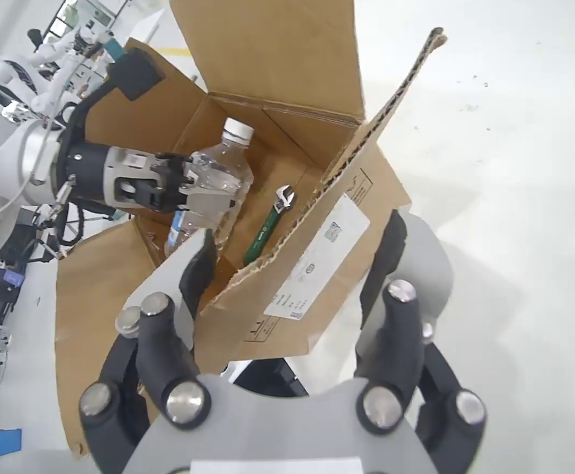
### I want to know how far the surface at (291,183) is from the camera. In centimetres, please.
42.9

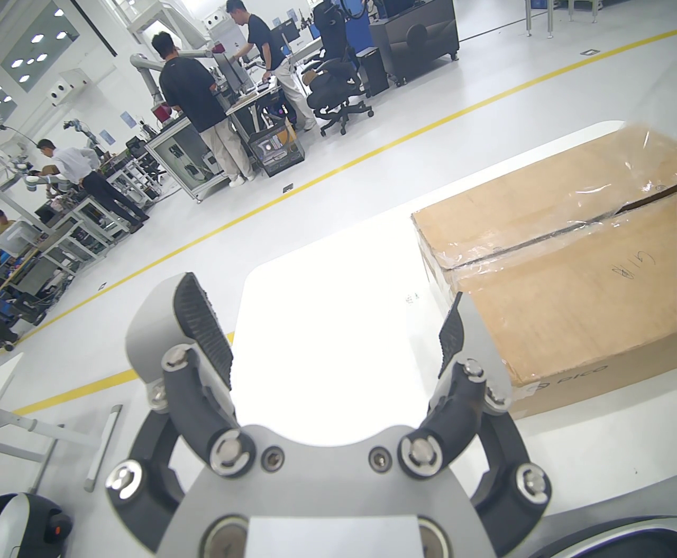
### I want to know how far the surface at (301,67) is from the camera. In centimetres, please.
332.9

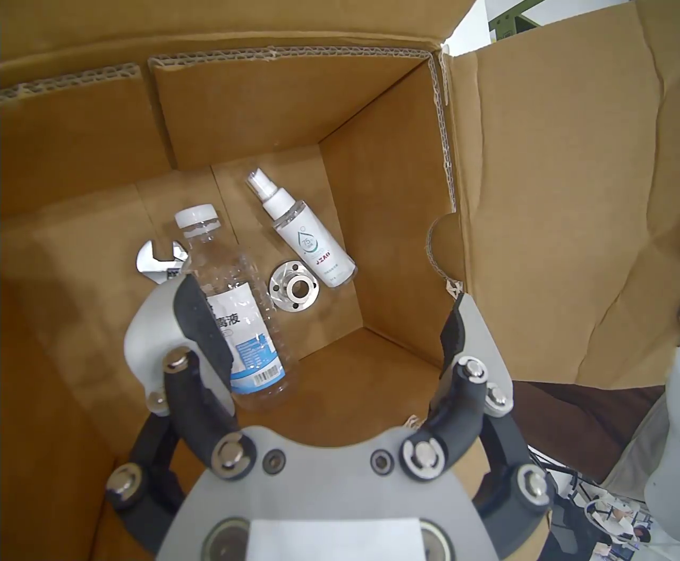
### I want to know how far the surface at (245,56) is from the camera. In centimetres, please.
10.0

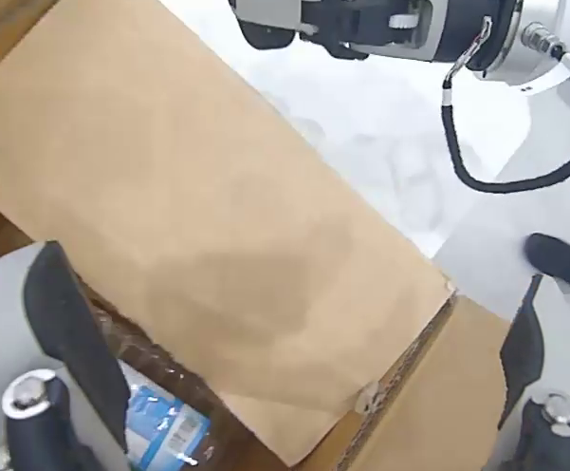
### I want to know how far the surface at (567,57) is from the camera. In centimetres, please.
23.2

